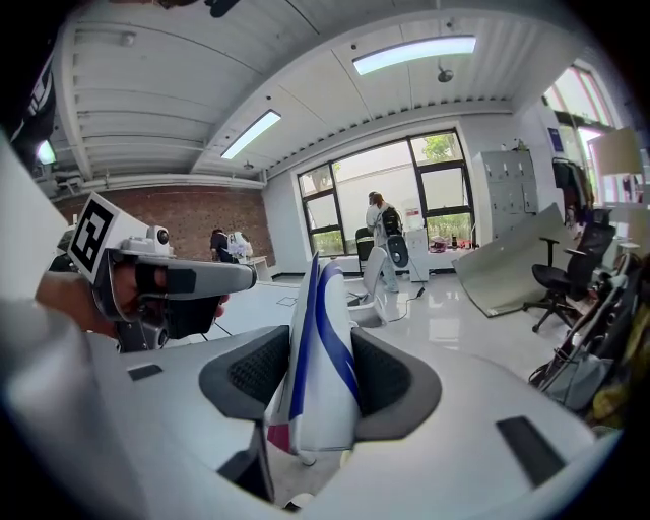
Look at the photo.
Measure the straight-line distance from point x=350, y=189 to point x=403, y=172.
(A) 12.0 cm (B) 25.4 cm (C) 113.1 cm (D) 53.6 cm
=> (C) 113.1 cm
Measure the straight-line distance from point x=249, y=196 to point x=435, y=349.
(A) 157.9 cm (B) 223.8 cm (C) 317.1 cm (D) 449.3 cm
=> (D) 449.3 cm
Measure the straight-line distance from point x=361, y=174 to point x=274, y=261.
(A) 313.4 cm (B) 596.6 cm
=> (A) 313.4 cm
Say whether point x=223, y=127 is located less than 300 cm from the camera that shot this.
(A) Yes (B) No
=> (A) Yes
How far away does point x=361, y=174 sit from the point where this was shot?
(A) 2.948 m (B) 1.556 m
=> (A) 2.948 m
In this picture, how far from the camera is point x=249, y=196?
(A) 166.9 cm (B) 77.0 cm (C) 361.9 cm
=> (C) 361.9 cm
